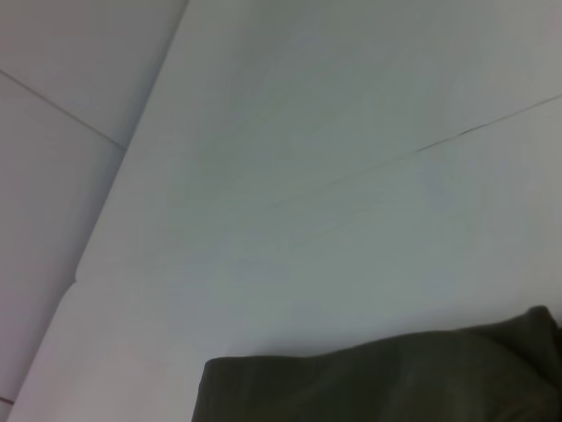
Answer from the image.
Between the surface at (170, 406) and the surface at (166, 250), how much farther out is the latter? [m] Leave out the unit.

0.159

Measure the straight-line distance from the surface at (38, 314) to the surface at (199, 38). [m] Leave out the unit.

0.460

Quick one: the surface at (59, 239) or the surface at (359, 129), which is farther out from the camera?

surface at (59, 239)

Depth comparison between the surface at (409, 104) and the surface at (199, 38): which is farther?

surface at (199, 38)

Give me the range from the camera to the surface at (38, 314). [m] Leave out the unit.

0.774

The surface at (59, 239) and the surface at (409, 104): distance? [m] Leave out the unit.

0.575

